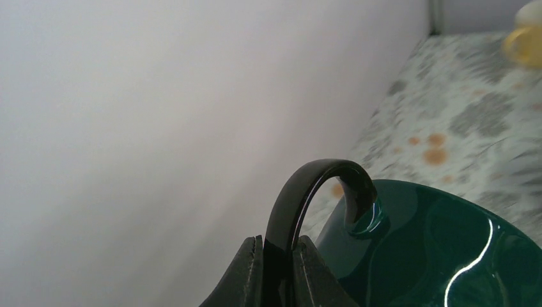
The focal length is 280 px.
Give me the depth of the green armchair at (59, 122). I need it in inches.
I can't answer that: there isn't a green armchair in the photo.
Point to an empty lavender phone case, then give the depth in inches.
I don't see the empty lavender phone case anywhere in the frame.
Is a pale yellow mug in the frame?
yes
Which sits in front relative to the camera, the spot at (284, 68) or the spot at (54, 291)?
Of the spot at (284, 68) and the spot at (54, 291), nearest the camera position is the spot at (54, 291).
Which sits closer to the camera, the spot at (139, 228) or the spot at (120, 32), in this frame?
In this photo, of the spot at (139, 228) and the spot at (120, 32), the one closer to the camera is the spot at (120, 32).
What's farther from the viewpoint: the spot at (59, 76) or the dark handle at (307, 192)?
When the spot at (59, 76) and the dark handle at (307, 192) are compared by camera distance, the farther is the spot at (59, 76).
